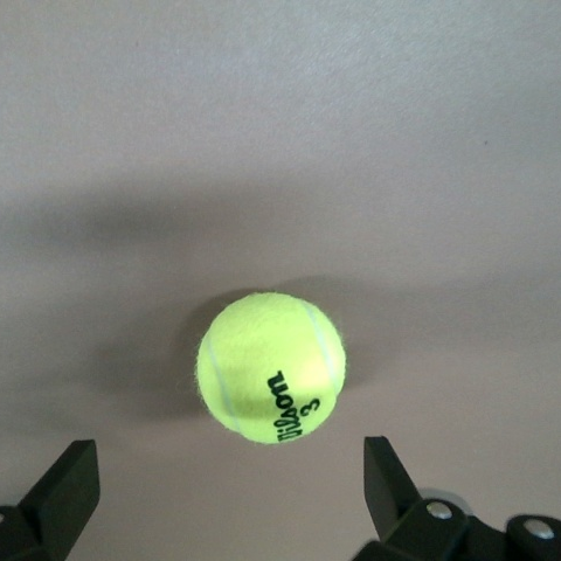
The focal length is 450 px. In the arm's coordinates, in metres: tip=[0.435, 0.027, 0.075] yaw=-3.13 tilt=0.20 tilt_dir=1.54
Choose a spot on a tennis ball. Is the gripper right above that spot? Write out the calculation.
Tennis ball: pixel (272, 359)
Where the gripper would land: (234, 412)
Error right in the image ≈ 0.016 m
Error up in the image ≈ 0.024 m
Image right, in the arm's axes = (cos(yaw), sin(yaw)) = (cos(-3.13), sin(-3.13)) = (-1.000, -0.012)
Image up, in the arm's axes = (-sin(yaw), cos(yaw)) = (0.012, -1.000)
Move = error right × image right + error up × image up = 0.016 × (-1.000, -0.012) + 0.024 × (0.012, -1.000) = (-0.016, -0.024) m
Goal = tip + move = (0.435, 0.027) + (-0.016, -0.024) = (0.419, 0.003) m
Distance to move = √((-0.016)² + (-0.024)²) = 0.029 m
Lined up (within 0.02 m)? 0.029 ≥ 0.02, so no
